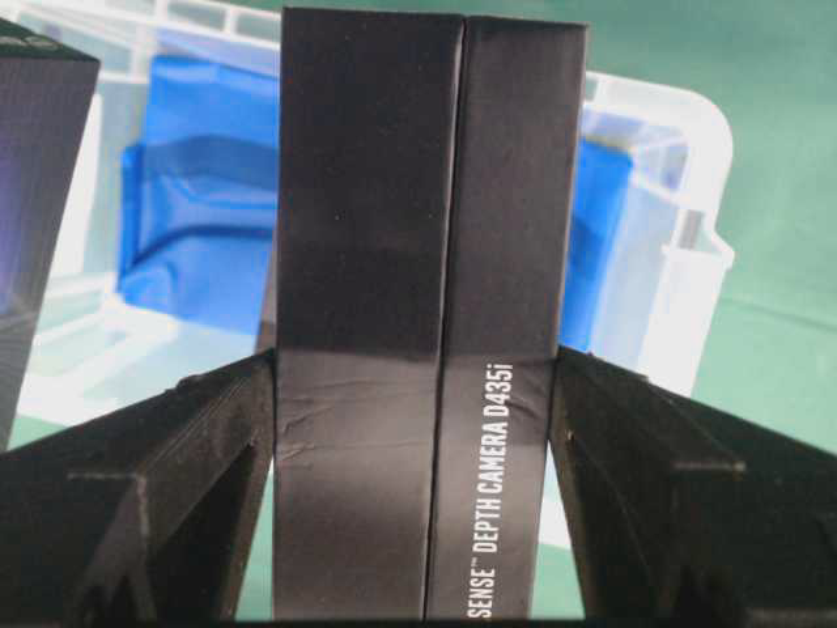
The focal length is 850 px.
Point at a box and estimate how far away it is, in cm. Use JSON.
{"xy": [525, 66], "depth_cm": 12.6}
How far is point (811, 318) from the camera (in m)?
0.49
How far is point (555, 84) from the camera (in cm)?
12.8
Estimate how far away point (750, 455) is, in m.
0.09
